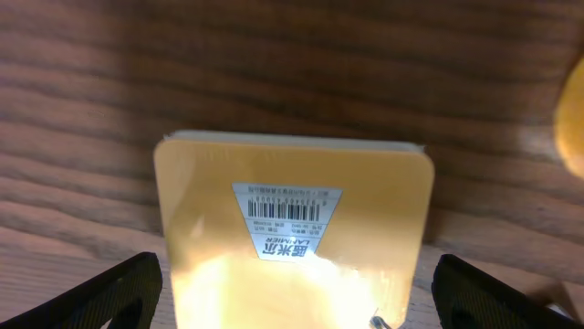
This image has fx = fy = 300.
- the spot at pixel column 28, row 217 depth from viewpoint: 0.11 meters
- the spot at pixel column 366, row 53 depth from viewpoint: 0.08 meters
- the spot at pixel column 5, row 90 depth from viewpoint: 0.09 meters
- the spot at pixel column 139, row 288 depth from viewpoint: 0.09 meters
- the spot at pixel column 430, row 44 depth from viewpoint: 0.08 meters
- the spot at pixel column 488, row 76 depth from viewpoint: 0.08 meters
